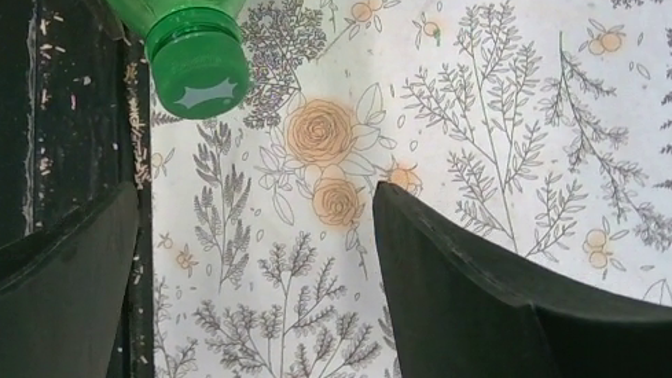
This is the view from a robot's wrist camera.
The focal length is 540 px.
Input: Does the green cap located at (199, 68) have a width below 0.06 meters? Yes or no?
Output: Yes.
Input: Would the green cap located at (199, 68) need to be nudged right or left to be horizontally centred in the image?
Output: Right.
